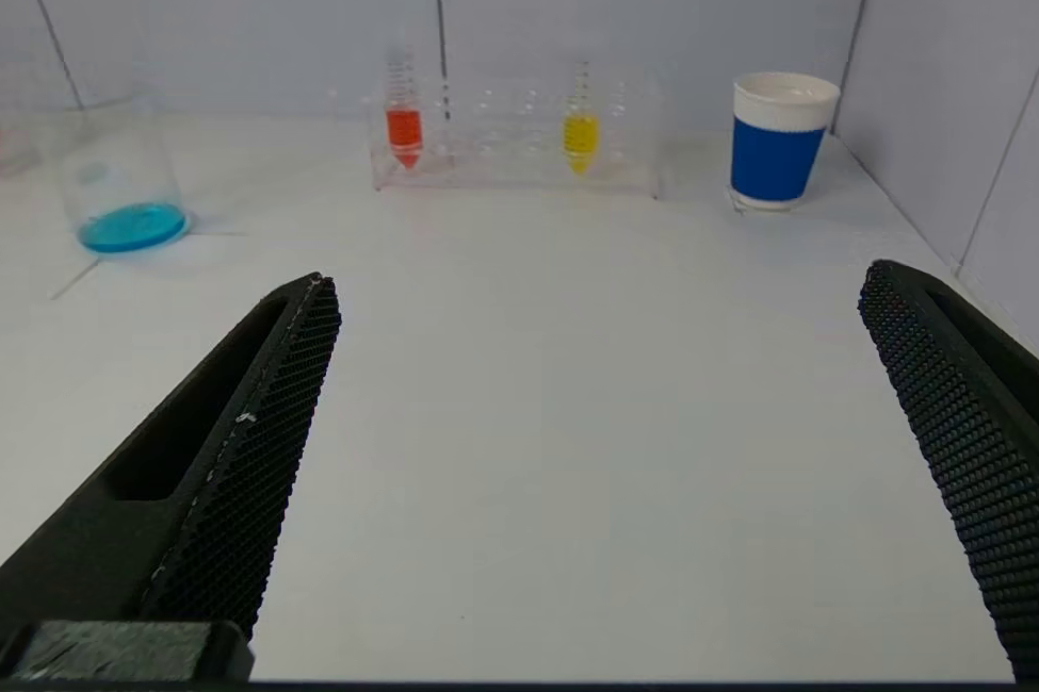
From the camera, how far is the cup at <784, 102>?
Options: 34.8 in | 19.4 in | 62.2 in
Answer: 19.4 in
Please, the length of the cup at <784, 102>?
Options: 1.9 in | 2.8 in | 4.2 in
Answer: 4.2 in
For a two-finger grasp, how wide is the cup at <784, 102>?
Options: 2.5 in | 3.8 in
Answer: 2.5 in
